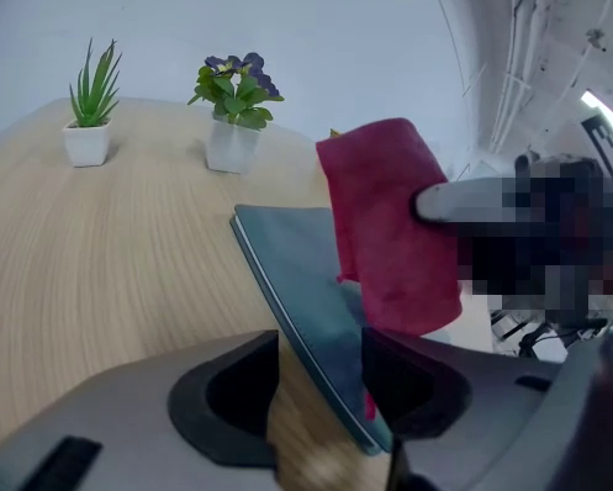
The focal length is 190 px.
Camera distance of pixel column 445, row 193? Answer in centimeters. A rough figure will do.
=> 9 centimeters
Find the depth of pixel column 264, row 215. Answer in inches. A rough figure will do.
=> 7 inches
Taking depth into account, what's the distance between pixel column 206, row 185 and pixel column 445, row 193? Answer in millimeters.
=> 237 millimeters
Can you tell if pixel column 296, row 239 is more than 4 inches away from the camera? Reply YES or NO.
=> YES
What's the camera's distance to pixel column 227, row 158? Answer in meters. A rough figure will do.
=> 0.22 meters
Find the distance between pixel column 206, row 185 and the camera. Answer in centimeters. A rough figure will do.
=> 20 centimeters
